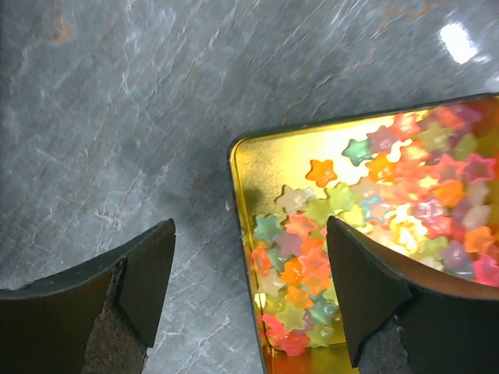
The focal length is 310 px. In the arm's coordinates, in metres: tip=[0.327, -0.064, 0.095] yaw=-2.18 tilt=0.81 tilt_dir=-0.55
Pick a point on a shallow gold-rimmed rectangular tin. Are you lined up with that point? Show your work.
Shallow gold-rimmed rectangular tin: at (270, 160)
Where the gripper would land if lowered vertically: (258, 205)
Offset right in the picture: about 0.010 m
Offset up in the picture: about 0.033 m
Picture right, in the arm's axes = (cos(yaw), sin(yaw)) = (cos(-2.18), sin(-2.18)) = (-0.572, -0.820)
Picture up, in the arm's axes = (-sin(yaw), cos(yaw)) = (0.820, -0.572)
Move = offset right * picture right + offset up * picture up = 0.010 * (-0.572, -0.820) + 0.033 * (0.820, -0.572) = (0.021, -0.027) m
Target = tip + move = (0.327, -0.064) + (0.021, -0.027) = (0.348, -0.091) m
Length of the move = sqrt(0.021^2 + (-0.027)^2) = 0.034 m
Lined up (within 0.02 m)? 0.034 >= 0.02, so no
